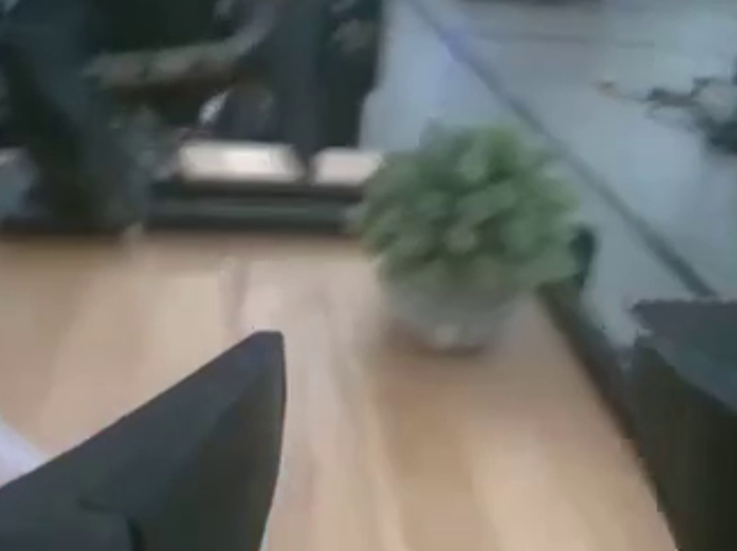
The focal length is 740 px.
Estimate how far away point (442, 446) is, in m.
0.424
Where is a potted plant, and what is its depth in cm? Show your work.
Position in the image: (465, 204)
Endpoints: (382, 282), (563, 182)
Span in pixels = √((563 - 382)² + (282 - 182)²) = 207 px
Real span ≈ 13.2 cm
Distance = focal length × real span / span in pixels = 740 × 13.2 / 207 = 47.2 cm
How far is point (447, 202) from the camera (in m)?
0.447
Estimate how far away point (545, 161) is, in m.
0.488
